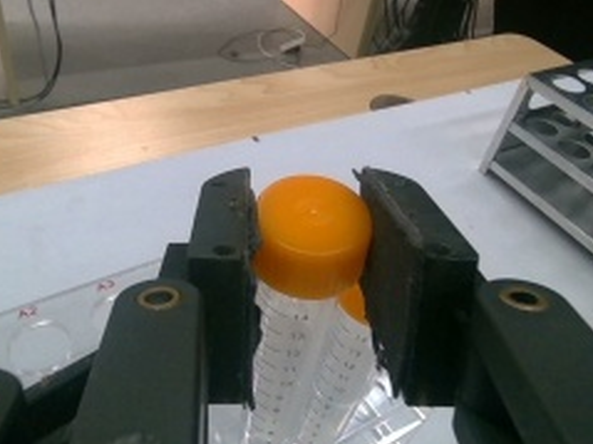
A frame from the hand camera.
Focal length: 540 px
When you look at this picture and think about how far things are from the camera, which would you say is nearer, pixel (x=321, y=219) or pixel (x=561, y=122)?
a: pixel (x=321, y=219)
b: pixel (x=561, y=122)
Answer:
a
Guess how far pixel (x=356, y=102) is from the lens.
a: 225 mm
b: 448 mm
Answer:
b
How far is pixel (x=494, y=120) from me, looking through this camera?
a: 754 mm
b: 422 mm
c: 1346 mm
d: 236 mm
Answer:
b
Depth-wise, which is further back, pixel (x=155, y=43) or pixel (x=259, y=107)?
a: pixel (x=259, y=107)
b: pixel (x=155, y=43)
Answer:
b
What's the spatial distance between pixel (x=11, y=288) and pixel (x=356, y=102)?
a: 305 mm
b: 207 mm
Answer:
a
